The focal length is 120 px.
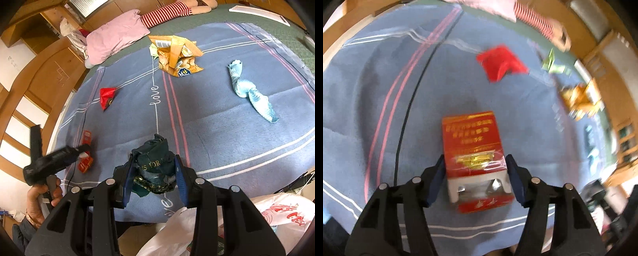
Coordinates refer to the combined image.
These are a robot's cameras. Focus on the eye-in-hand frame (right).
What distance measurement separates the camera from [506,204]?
0.13 metres

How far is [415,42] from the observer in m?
0.17

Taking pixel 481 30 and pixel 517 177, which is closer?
pixel 517 177

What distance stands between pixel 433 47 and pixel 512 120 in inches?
7.72

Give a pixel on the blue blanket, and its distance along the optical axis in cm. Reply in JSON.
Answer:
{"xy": [382, 138], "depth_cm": 10.8}

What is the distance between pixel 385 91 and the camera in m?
0.13

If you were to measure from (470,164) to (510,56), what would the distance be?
19.0 cm

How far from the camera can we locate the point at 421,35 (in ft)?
0.58

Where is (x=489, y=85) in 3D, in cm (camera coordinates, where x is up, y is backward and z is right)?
(6.8, -18.9, 2.3)

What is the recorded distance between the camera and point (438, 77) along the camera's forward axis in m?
0.16

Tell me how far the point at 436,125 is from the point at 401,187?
0.09 meters

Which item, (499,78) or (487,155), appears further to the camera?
(499,78)

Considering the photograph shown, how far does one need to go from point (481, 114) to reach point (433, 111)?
0.201ft

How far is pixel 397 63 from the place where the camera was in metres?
0.14

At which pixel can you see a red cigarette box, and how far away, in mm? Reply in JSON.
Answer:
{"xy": [473, 145], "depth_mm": 109}

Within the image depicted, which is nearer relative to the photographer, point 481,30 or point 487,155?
point 487,155

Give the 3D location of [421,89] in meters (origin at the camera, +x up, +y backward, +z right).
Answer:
(0.051, -0.147, -0.073)

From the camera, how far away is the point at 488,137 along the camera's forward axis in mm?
112

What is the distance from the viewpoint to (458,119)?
0.392ft
